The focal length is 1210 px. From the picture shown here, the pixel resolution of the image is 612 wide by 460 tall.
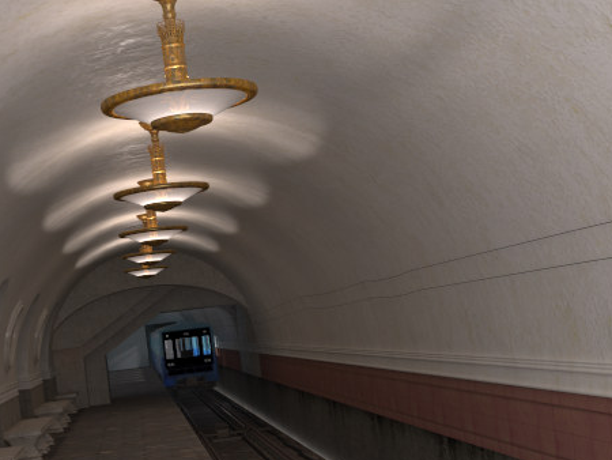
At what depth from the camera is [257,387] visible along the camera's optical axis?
3490 centimetres

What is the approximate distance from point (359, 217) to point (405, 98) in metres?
4.75

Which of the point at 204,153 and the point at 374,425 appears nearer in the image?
the point at 204,153

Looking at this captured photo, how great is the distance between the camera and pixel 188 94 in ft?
24.2

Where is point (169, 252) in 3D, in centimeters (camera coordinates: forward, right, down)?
(2181, -248, 40)

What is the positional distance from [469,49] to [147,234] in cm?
966

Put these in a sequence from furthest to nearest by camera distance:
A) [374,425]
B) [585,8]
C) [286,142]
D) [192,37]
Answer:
[374,425], [286,142], [192,37], [585,8]

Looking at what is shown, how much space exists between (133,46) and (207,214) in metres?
12.3

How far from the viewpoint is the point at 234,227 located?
72.4ft

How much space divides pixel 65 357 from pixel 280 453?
10.4m

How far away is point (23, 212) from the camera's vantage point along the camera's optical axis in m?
14.4

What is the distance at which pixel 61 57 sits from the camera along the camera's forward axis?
8835mm

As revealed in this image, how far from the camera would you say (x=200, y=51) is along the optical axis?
9.75m

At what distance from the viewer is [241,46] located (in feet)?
31.5

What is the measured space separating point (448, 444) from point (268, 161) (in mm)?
3921

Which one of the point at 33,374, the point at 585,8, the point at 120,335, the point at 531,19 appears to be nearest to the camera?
the point at 585,8

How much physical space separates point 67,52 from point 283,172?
6269mm

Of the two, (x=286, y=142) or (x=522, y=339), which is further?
(x=286, y=142)

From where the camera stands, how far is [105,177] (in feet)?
52.2

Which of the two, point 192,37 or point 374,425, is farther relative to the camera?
point 374,425

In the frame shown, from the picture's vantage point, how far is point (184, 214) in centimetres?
2226

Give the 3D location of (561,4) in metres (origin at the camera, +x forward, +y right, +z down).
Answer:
(6.65, 1.32, -1.17)

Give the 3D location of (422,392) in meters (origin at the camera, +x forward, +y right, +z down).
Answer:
(14.48, 1.38, 1.94)
